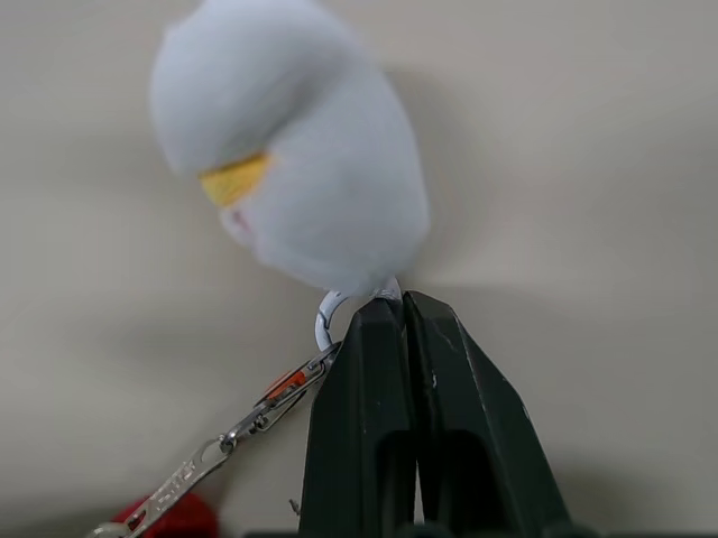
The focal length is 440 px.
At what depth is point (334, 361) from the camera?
7.4 cm

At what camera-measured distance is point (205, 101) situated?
7.2cm

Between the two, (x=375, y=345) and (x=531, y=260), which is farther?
(x=531, y=260)

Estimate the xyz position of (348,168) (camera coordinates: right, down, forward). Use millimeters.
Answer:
(-1, -17, 76)

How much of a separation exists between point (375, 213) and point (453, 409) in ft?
0.116

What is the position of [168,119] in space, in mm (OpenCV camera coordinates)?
(-32, -26, 76)

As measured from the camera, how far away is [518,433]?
0.063m

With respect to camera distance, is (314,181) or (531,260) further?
(531,260)

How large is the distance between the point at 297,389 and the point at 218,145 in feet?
0.190

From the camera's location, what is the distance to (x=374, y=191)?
0.078m

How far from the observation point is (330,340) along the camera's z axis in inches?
3.65

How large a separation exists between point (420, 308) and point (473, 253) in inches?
1.63

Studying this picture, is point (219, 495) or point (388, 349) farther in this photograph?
point (219, 495)

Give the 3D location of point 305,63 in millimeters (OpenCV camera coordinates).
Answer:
(-8, -34, 73)

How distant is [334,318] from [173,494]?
0.058m

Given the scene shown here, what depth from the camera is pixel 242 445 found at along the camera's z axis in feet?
0.356

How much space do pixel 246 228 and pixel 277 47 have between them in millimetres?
30

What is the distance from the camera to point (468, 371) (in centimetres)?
7.0

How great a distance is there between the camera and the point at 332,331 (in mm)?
99

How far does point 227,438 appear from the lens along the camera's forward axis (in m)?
0.105
